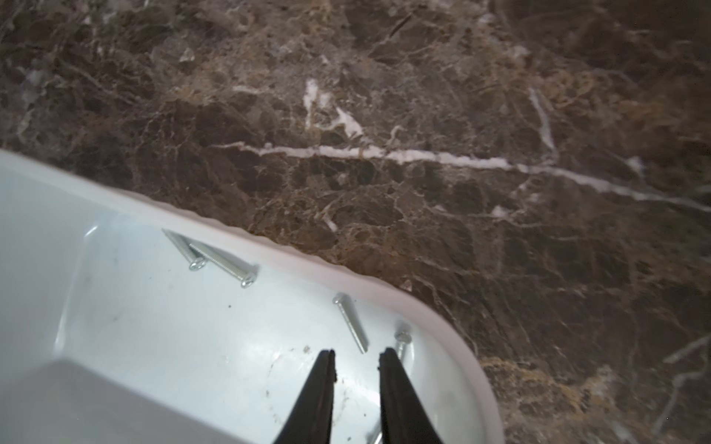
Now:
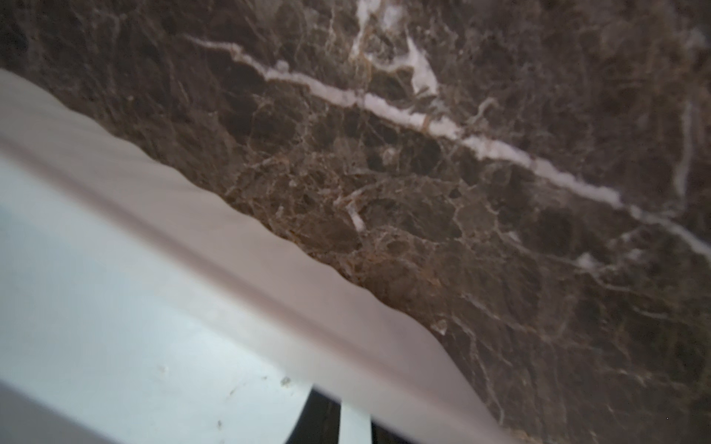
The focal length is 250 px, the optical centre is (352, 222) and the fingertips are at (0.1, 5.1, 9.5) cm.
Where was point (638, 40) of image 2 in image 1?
[481, 63]
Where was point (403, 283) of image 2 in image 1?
[372, 259]
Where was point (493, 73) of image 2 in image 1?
[394, 111]
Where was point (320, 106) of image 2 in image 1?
[294, 161]
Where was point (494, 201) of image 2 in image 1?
[418, 188]
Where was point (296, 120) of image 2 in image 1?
[281, 173]
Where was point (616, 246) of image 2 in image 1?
[517, 195]
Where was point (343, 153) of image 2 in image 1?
[313, 185]
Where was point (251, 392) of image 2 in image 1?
[285, 362]
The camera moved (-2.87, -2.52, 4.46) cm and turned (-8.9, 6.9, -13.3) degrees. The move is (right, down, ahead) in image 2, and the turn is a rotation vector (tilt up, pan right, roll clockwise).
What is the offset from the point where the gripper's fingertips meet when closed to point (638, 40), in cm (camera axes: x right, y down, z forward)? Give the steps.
Same point in image 1: (481, 63)
Lens distortion: small
With the camera's turn undone = (481, 63) rotated by (8.9, -6.9, 13.3) degrees = (495, 49)
Disparity in x = 495 - 638 = -143 px
Pixels from centre = 495 - 352 = 143 px
Depth = (focal length * move right - pixels from centre * move ahead) / disparity = (250 * (-2.87) - 143 * 4.46) / (-143) = (-717.5 - 637.78) / (-143) = -1355.28 / (-143) = 9.5 cm
Right of the camera ~ 11.0 cm
Down from the camera ~ -6.5 cm
Offset = (right, down, depth) - fingertips = (11.0, -6.5, 9.5) - (0.1, 5.1, 9.5) = (10.9, -11.6, 0.0) cm
Is that point where the fingertips would close? no
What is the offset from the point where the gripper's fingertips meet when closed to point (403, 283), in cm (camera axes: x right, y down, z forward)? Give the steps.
Same point in image 1: (372, 259)
Lens distortion: small
With the camera's turn undone = (372, 259) rotated by (8.9, -6.9, 13.3) degrees = (338, 220)
Disparity in x = 338 - 403 = -65 px
Pixels from centre = 338 - 352 = -14 px
Depth = (focal length * move right - pixels from centre * move ahead) / disparity = (250 * (-2.87) - (-14) * 4.46) / (-65) = (-717.5 - (-62.44)) / (-65) = -655.06 / (-65) = 10.1 cm
Right of the camera ~ 2.1 cm
Down from the camera ~ 2.3 cm
Offset = (right, down, depth) - fingertips = (2.1, 2.3, 10.1) - (0.1, 5.1, 9.5) = (2.0, -2.8, 0.6) cm
Is that point where the fingertips would close? no
